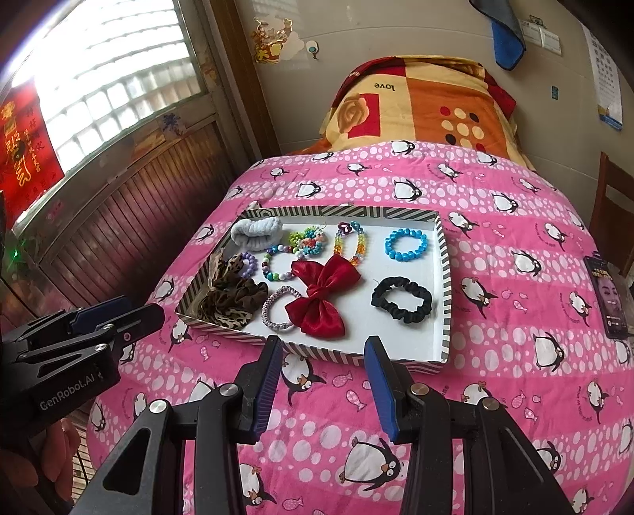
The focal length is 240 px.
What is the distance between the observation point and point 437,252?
29.9 cm

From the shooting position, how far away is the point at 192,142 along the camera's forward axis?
52.8cm

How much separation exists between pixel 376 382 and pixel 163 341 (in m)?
0.334

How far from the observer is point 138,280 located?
0.465 m

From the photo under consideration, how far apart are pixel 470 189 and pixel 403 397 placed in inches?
17.46

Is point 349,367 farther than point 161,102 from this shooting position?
No

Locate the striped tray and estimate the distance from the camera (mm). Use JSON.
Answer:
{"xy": [443, 277], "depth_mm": 257}

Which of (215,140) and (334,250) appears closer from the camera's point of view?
(334,250)

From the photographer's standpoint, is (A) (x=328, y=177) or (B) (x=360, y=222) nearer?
(B) (x=360, y=222)

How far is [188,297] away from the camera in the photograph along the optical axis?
31.0 cm

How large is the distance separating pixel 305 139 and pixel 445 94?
0.528 metres

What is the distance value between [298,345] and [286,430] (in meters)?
0.089

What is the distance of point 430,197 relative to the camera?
0.387 metres

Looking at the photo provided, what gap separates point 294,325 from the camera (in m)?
0.283

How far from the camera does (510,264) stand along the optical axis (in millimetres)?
271

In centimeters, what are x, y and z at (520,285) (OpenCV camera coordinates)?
(27.1, 0.6, 24.6)

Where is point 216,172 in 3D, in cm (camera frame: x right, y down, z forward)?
(-31.8, -33.5, 65.2)

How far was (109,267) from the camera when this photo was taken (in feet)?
1.245
